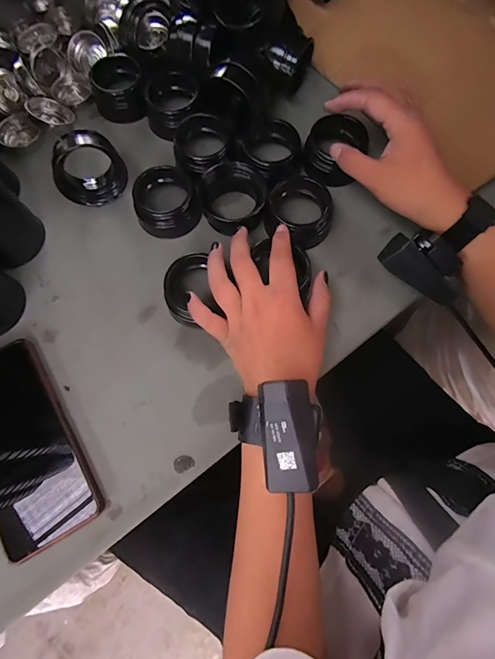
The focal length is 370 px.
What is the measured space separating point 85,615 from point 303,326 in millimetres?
971

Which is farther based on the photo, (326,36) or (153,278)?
(326,36)

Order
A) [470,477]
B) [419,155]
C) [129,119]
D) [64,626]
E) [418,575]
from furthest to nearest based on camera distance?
[64,626] → [129,119] → [470,477] → [419,155] → [418,575]

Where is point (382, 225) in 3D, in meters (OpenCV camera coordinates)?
(0.133, -0.103, 0.363)

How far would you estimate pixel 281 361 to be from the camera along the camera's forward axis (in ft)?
0.906

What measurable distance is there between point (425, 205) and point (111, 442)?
32.8 centimetres

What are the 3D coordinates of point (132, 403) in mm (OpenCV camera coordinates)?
(-99, 64, 315)

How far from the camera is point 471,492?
1.014ft

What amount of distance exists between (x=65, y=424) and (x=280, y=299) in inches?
8.11

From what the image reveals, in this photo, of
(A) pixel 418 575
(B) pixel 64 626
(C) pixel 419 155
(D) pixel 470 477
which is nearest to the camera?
(A) pixel 418 575

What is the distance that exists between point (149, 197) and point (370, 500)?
1.160ft

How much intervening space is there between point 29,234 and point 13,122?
14.2 centimetres

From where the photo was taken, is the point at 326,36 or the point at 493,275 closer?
the point at 493,275

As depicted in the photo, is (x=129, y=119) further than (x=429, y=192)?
Yes

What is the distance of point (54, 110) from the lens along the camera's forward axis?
40.0 cm

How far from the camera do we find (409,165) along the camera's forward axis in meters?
0.298

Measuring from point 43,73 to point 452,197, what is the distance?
0.447 m

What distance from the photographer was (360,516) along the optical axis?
315 mm

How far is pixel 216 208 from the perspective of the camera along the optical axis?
0.373 metres

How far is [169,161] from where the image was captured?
1.289ft

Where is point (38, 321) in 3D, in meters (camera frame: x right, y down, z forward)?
(-0.193, -0.008, 0.340)

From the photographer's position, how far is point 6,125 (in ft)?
1.283

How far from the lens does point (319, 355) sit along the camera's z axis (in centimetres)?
28.6
